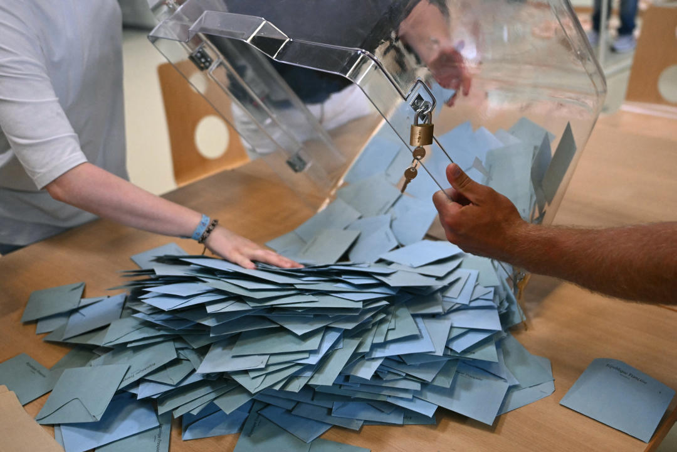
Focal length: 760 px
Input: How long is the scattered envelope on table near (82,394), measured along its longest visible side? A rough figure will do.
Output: 15 cm
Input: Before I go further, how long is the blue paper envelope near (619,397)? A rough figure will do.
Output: 13 cm
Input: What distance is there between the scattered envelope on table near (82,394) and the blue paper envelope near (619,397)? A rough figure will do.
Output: 74 cm
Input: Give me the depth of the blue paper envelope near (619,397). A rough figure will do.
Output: 104 cm
